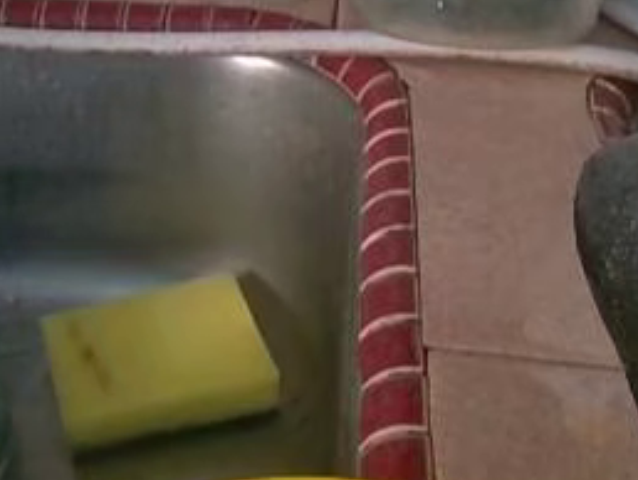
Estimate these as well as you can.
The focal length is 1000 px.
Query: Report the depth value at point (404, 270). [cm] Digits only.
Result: 29.3
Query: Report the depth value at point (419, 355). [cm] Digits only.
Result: 26.5
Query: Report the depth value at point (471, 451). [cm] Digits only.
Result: 24.0
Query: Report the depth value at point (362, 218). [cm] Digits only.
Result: 32.4
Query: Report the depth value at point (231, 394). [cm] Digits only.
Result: 42.9
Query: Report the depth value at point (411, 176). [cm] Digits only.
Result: 33.4
